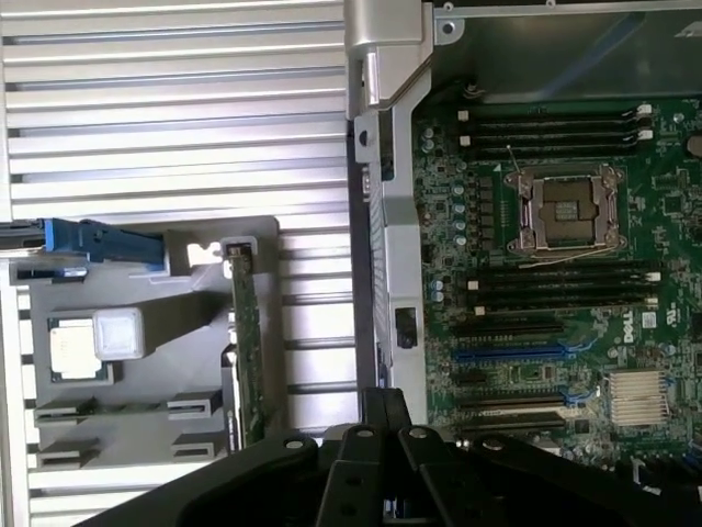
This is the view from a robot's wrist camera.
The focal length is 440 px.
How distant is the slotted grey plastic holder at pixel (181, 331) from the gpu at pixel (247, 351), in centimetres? 5
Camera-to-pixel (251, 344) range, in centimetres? 33
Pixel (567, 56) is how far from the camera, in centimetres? 28
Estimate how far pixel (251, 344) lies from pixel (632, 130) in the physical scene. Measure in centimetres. 35
